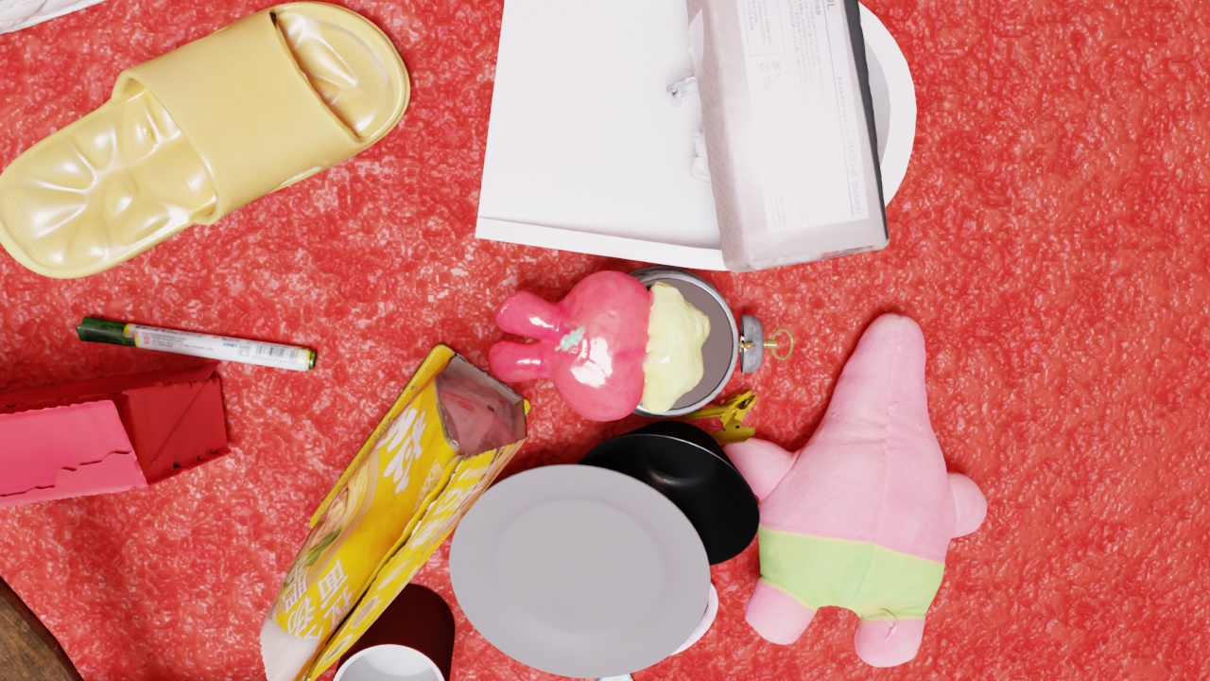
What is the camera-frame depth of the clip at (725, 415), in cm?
59.9
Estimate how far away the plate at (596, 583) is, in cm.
59.4
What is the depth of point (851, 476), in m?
0.547
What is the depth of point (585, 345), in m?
0.504
